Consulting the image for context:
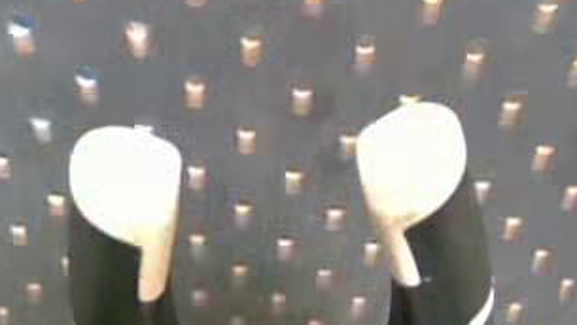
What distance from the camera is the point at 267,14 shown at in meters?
0.15

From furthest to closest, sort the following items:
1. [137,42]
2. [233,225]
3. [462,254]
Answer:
[233,225]
[137,42]
[462,254]

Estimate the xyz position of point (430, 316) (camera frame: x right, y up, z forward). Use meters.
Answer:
(0.019, -0.021, 0.084)

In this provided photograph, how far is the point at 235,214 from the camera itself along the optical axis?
0.18m

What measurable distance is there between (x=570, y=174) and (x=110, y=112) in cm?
13.0

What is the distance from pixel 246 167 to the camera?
0.567 ft

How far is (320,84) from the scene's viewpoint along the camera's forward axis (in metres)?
0.16

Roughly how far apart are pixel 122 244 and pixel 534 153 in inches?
5.20

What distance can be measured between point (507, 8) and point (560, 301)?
0.11 metres

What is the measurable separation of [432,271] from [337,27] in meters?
0.09

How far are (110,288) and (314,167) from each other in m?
0.10

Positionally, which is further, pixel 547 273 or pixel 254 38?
pixel 547 273

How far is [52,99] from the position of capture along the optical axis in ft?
0.52

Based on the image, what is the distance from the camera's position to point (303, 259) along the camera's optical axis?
0.19m

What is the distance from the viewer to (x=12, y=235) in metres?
0.18

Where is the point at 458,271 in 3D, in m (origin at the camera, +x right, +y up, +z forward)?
(0.022, -0.014, 0.081)

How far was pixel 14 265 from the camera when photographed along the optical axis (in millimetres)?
191

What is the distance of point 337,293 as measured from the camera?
0.20 metres

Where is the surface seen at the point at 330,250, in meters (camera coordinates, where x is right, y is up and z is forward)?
(0.013, -0.027, 0.191)

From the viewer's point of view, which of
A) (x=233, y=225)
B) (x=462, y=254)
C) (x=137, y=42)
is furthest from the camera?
(x=233, y=225)

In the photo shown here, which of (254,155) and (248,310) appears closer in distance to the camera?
(254,155)

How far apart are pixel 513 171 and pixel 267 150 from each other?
7.1 cm
